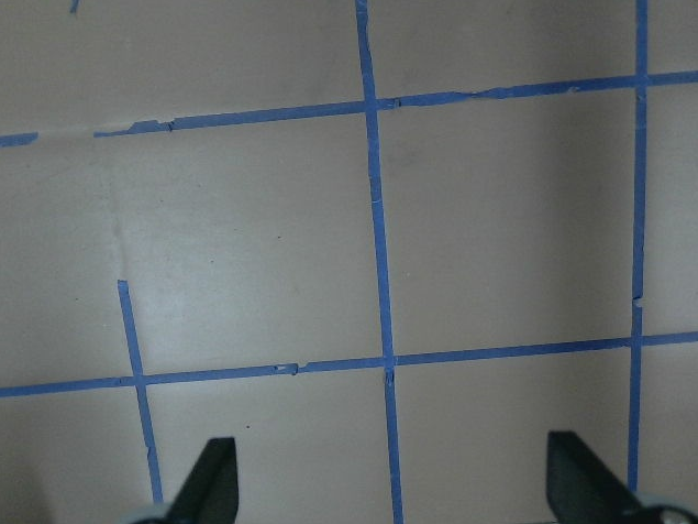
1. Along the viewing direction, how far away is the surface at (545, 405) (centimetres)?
about 50.4 centimetres
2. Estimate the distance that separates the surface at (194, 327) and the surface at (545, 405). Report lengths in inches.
about 13.9 inches
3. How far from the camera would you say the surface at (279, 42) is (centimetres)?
about 44.3 centimetres
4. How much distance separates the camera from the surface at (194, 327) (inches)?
about 19.5 inches
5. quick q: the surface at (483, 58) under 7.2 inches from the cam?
no
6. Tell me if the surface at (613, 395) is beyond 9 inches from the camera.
yes
